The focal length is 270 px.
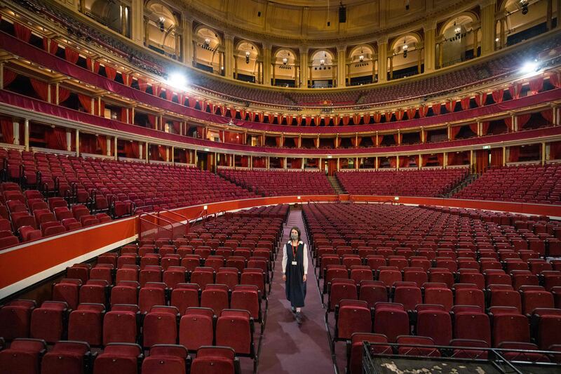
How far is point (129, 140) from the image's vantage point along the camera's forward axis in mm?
17859

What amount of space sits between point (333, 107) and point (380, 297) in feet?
93.2

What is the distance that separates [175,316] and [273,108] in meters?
27.6

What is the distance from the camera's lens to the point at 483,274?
491cm

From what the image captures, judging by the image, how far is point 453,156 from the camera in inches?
965

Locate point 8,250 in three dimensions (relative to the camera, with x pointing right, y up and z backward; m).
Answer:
(-4.45, -1.03, -4.38)

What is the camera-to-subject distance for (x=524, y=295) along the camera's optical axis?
3953mm

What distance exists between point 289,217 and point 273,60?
75.9 feet

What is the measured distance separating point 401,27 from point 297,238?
33.5m

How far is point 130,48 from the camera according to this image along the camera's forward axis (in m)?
20.6

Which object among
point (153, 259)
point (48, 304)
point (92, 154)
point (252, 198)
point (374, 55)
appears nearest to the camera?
point (48, 304)

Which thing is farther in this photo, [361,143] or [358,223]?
[361,143]

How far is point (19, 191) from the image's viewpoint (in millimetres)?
7551

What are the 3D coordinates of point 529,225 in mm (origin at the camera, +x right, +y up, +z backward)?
(9334, -1448, -10031)

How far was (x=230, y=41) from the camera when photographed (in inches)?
1127

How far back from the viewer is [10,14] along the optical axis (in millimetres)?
11594

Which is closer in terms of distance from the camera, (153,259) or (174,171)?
(153,259)

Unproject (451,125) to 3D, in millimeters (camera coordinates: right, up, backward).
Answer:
(15679, 5666, -24531)

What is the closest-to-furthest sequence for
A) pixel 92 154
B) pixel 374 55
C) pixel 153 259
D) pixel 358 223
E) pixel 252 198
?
1. pixel 153 259
2. pixel 358 223
3. pixel 92 154
4. pixel 252 198
5. pixel 374 55

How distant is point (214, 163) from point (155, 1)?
14.6 meters

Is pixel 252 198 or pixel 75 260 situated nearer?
pixel 75 260

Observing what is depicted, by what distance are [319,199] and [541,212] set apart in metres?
13.9

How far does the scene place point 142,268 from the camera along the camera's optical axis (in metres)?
4.98
